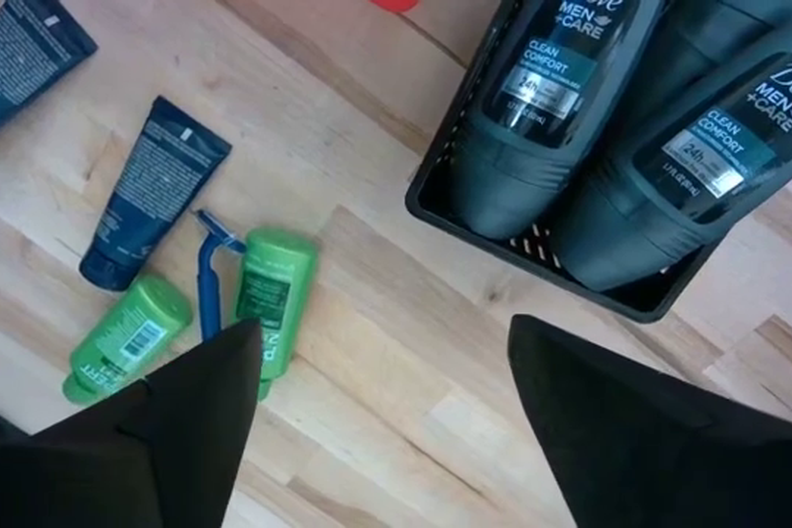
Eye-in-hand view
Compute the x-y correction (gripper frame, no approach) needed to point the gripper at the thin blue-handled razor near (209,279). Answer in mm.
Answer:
It's 85 mm to the left and 41 mm down in the gripper's frame.
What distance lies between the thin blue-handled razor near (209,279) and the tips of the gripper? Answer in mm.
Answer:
The gap is 166 mm.
